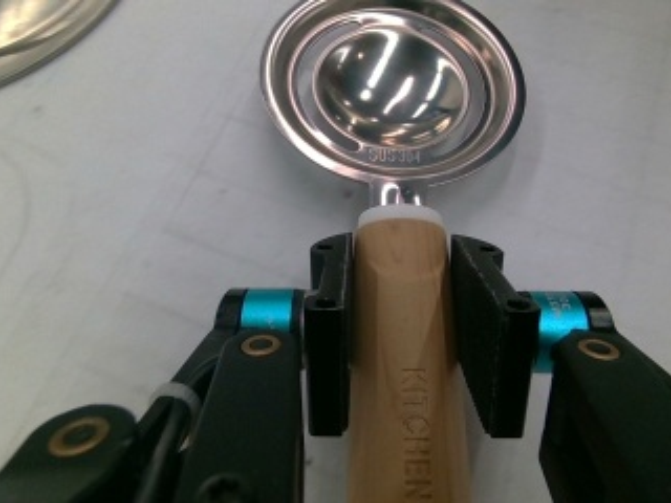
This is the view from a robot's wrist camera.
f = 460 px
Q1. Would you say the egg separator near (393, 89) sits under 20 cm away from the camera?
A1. yes

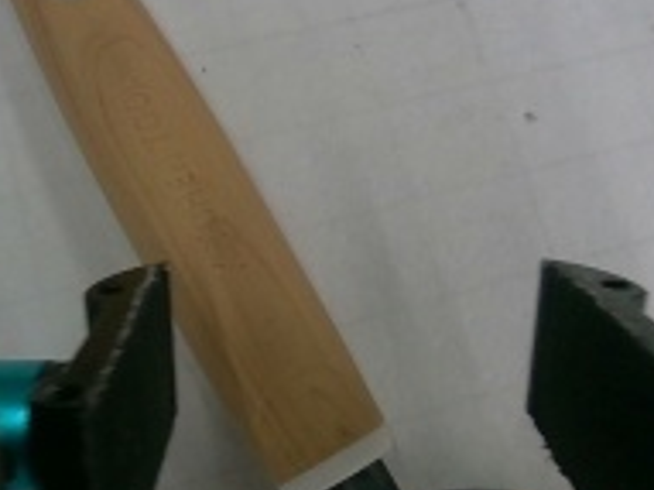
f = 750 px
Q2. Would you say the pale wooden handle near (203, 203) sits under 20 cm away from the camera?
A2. yes

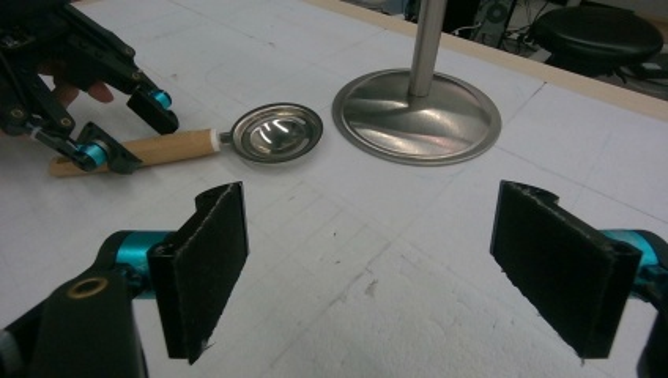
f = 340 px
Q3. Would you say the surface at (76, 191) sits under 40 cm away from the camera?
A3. yes

